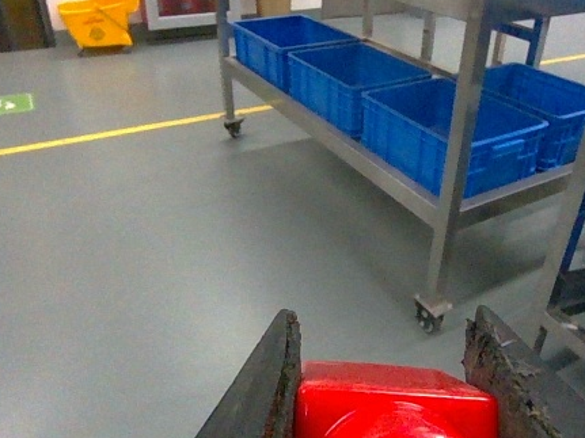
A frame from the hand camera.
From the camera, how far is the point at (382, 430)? 3.0 inches
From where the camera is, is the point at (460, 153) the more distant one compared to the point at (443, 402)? Yep
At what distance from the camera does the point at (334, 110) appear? 67.4 inches
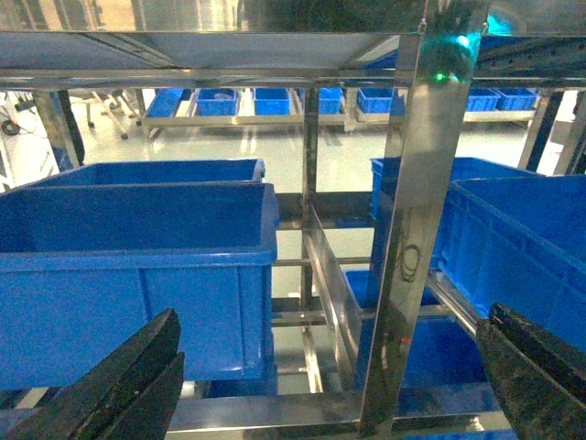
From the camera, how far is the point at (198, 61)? 17.6 inches
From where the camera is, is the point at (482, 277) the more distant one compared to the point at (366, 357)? Yep
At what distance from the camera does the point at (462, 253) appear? 23.7 inches
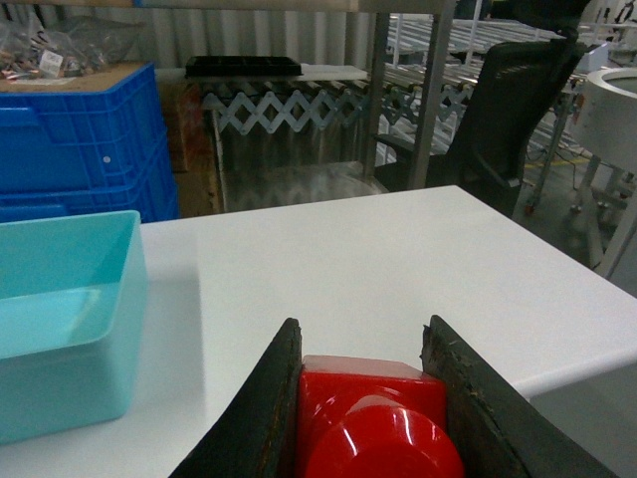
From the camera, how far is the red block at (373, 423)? 2.7 inches
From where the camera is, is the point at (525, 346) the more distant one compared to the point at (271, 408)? Yep
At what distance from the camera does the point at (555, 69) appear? 47.5 inches
